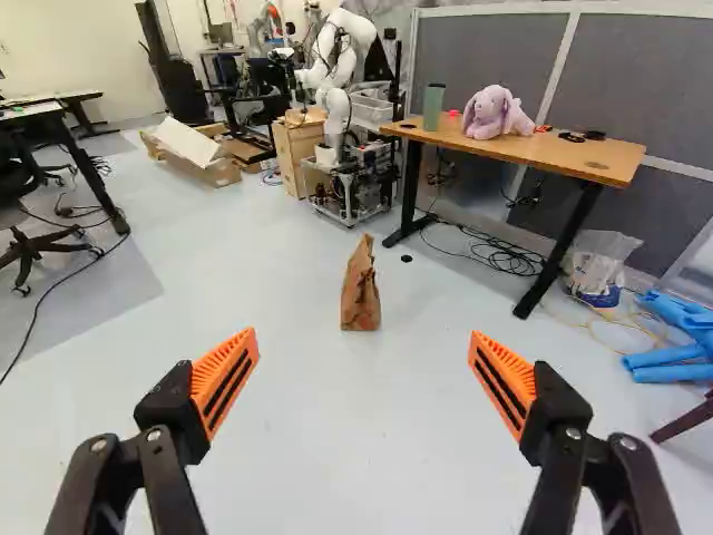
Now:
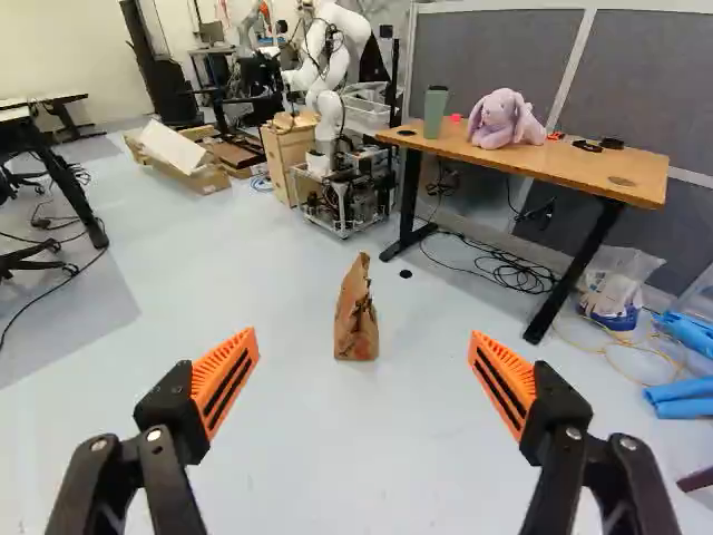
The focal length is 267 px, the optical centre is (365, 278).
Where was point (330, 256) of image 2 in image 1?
[336, 242]
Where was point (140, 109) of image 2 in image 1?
[151, 108]
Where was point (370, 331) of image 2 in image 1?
[373, 302]
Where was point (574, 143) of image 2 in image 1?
[559, 135]
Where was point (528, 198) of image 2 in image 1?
[521, 188]
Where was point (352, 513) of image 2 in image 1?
[356, 451]
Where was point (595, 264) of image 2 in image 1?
[580, 247]
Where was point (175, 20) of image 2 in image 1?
[186, 21]
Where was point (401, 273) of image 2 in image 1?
[402, 258]
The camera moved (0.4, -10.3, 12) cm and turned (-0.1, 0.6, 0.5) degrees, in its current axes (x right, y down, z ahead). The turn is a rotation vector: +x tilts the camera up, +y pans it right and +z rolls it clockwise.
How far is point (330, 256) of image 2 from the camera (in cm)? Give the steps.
In image 1: (336, 242)
Lens distortion: small
With the camera's turn undone = (336, 242) rotated by (0.1, -0.6, -0.5) degrees = (333, 242)
Parallax in y = 242 − 256 = -14 px
Pixels from centre = 242 − 278 = -36 px
Depth = (focal length × move down − pixels from centre × move ahead) / parallax = (267 × (-10.3) − (-36) × 12) / (-14) = (-2750.1 − (-432)) / (-14) = -2318.1 / (-14) = 165.6 cm
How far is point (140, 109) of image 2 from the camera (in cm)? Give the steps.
In image 1: (151, 108)
Lens distortion: small
With the camera's turn undone = (151, 108) rotated by (0.1, -0.6, -0.5) degrees = (145, 108)
Parallax in x = 145 − 140 = 5 px, too small to triangulate
Depth ≈ 499.3 cm
